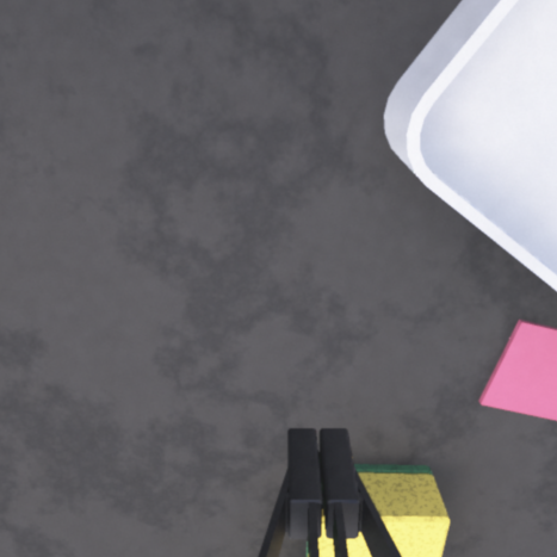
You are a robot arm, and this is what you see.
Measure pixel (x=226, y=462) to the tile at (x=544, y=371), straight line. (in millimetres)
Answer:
175
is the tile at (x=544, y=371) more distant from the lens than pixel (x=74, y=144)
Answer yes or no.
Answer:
Yes
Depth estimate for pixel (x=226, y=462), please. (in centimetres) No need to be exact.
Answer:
32
